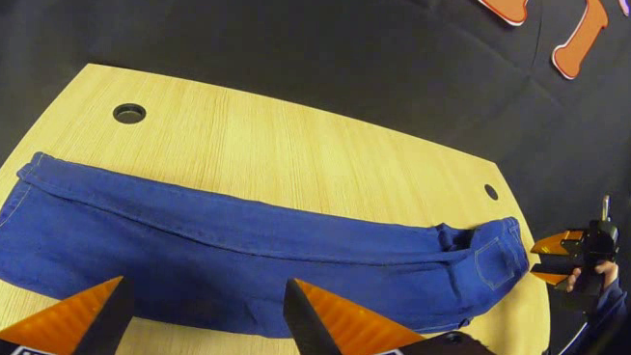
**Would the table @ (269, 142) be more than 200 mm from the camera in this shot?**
yes

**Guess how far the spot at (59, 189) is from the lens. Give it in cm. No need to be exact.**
Roughly 28 cm.

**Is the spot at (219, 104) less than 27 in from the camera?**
yes

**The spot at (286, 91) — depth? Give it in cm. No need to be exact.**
59 cm.

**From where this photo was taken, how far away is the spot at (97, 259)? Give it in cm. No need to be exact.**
Looks like 26 cm.

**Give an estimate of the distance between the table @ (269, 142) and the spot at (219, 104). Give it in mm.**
That's roughly 134 mm.

